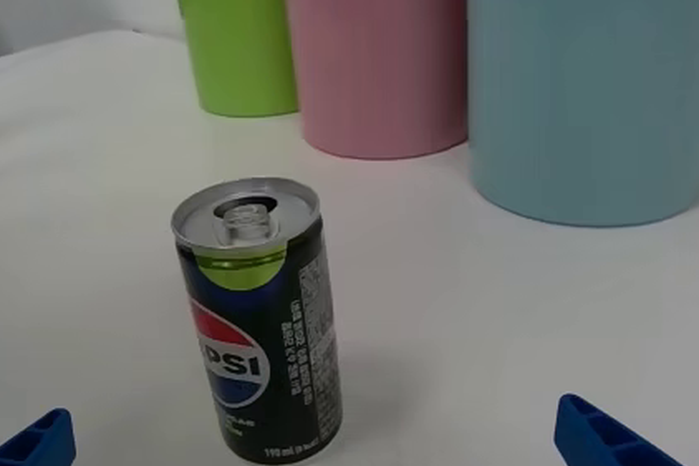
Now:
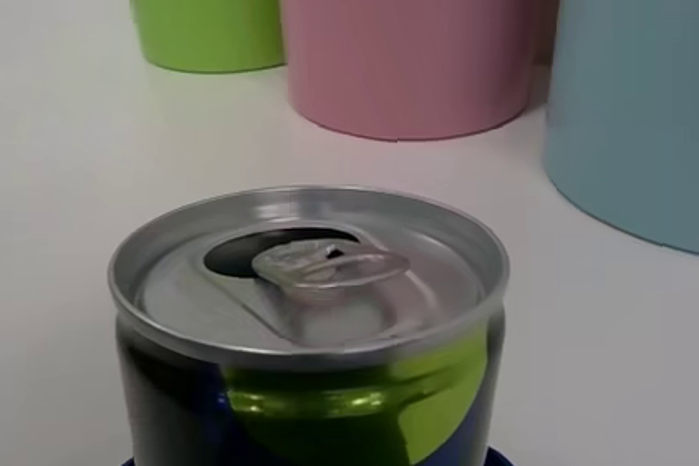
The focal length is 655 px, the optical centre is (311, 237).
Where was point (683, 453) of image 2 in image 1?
[496, 319]
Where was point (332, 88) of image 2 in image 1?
[328, 125]
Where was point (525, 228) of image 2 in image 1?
[444, 211]
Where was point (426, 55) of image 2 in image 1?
[389, 102]
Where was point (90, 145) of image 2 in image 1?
[163, 166]
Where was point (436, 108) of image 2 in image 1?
[398, 138]
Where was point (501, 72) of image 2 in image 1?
[443, 112]
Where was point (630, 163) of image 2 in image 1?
[505, 167]
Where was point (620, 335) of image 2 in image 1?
[482, 266]
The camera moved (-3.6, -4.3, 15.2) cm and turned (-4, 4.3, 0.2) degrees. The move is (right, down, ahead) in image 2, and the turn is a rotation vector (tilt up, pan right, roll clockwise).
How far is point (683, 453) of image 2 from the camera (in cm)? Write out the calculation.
Same point in image 1: (496, 319)
Lens distortion: small
With the camera's turn undone = (496, 319) rotated by (4, -4.3, -0.2) degrees = (443, 271)
Disparity in x = 443 - 683 = -240 px
Pixels from centre = 443 - 311 = 132 px
Depth = (focal length · move right - pixels from centre · move ahead) / disparity = (655 · (-3.6) - 132 · 15.2) / (-240) = (-2358 - 2006.4) / (-240) = -4364.4 / (-240) = 18.2 cm
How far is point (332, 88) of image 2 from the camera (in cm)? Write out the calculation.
Same point in image 1: (328, 125)
Lens distortion: small
With the camera's turn undone = (328, 125) rotated by (4, -4.3, -0.2) degrees = (278, 77)
Disparity in x = 278 - 332 = -54 px
Pixels from centre = 278 - 311 = -33 px
Depth = (focal length · move right - pixels from centre · move ahead) / disparity = (655 · (-3.6) - (-33) · 15.2) / (-54) = (-2358 - (-501.6)) / (-54) = -1856.4 / (-54) = 34.4 cm
